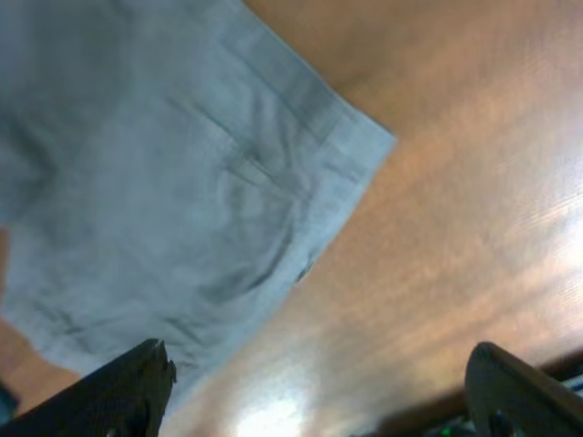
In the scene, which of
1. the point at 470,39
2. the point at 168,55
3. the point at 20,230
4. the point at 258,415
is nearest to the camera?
the point at 470,39

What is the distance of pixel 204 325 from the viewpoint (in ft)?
1.537

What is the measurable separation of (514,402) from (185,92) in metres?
0.397

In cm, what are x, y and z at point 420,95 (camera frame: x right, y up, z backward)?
(11.1, 10.5, -32.8)

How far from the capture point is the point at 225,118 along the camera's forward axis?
1.294 feet

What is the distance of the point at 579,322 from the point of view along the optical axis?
32.9 cm

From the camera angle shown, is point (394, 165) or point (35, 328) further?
point (35, 328)

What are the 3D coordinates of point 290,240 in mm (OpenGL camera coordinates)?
(0, -23, -398)

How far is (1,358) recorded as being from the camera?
612 millimetres

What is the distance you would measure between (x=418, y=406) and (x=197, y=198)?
0.319 m

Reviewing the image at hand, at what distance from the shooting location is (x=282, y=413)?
46.4cm

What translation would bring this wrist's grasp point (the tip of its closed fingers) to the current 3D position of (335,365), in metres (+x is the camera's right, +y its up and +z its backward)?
(0.042, -0.125, -0.328)

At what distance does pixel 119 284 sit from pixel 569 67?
1.683 ft

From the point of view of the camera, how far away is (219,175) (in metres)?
0.412

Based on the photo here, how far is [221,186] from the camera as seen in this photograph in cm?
41.5

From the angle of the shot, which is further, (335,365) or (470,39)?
(335,365)

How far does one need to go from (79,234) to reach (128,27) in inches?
9.88

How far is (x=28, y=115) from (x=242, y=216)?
0.289 metres

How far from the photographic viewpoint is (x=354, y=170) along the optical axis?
340 millimetres

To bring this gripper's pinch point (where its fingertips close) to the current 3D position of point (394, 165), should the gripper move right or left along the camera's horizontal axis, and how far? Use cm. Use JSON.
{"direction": "right", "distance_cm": 8.7}

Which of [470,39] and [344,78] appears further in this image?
[344,78]

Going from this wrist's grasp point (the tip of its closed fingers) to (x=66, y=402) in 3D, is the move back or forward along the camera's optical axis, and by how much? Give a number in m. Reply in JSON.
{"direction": "back", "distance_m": 0.030}

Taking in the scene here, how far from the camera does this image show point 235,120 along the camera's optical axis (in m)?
0.392

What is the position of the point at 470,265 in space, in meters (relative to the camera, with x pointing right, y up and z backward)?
(0.164, -0.043, -0.349)

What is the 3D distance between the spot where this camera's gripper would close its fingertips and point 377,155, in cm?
25.8

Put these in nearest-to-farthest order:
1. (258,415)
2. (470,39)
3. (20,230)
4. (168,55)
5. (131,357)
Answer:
(131,357) → (470,39) → (168,55) → (258,415) → (20,230)

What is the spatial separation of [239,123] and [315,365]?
27.0cm
